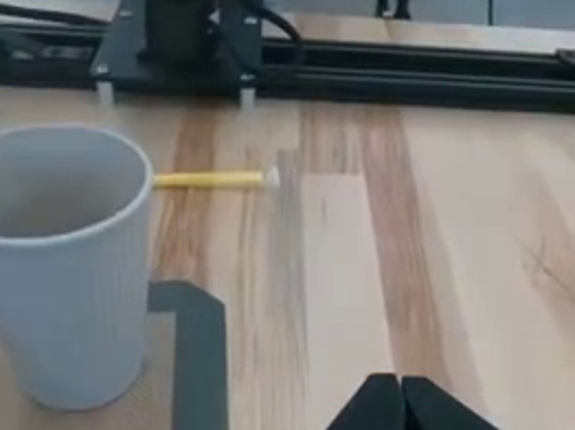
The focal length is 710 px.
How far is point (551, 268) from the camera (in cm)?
42.1
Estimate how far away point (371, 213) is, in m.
0.448
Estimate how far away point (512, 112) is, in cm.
56.4
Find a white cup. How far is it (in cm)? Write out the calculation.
Position in the image: (40, 194)
Endpoints: (9, 129), (137, 374)
Size in the image = √((137 - 9)² + (374 - 129)²) = 276 px
Actual size ≈ 11.7 cm
Depth = focal length · actual size / size in the image = 710 · 11.7 / 276 = 30.1 cm
